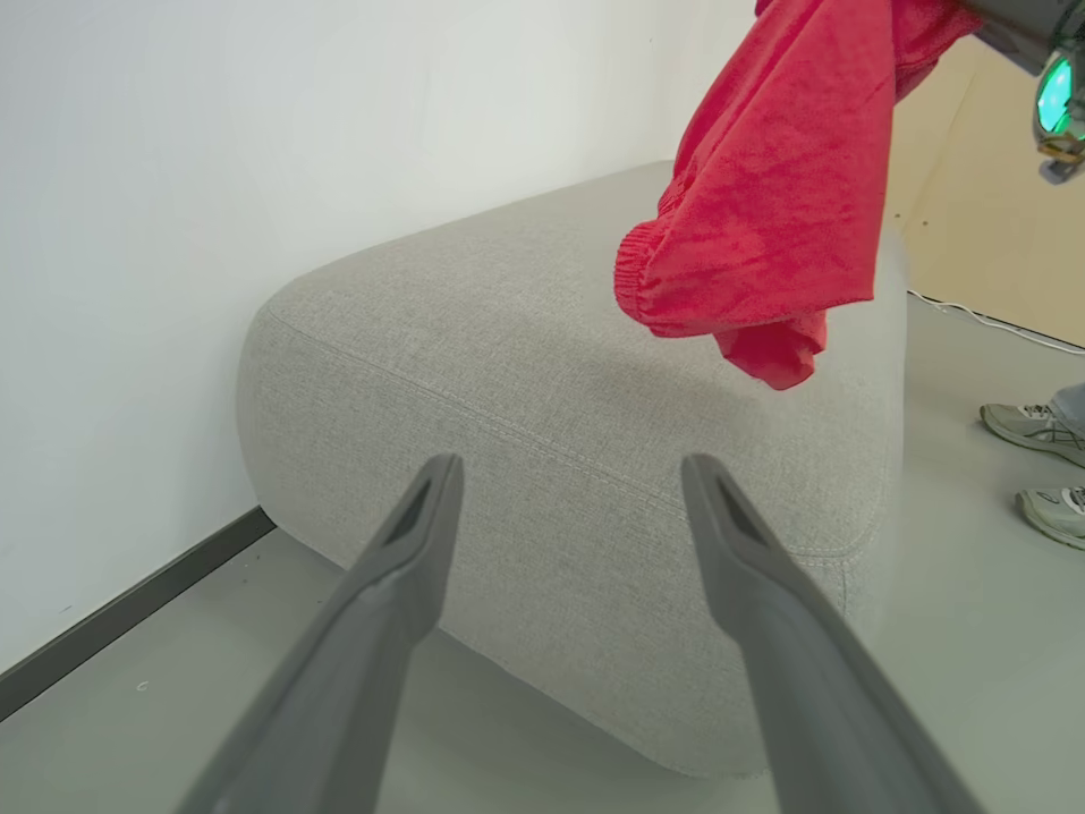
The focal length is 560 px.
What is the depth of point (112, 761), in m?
0.421
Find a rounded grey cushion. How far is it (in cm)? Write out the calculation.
Position in the image: (450, 344)
Opposite edges: (250, 331), (894, 538)
Size in the image = √((894 − 250)² + (538 − 331)²) = 676 px
Actual size ≈ 49.5 cm
Distance = focal length × actual size ÷ size in the image = 560 × 49.5 ÷ 676 = 41.0 cm
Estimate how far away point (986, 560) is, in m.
0.784
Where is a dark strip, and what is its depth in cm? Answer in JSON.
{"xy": [102, 627], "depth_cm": 48.7}
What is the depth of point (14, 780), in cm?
39.3
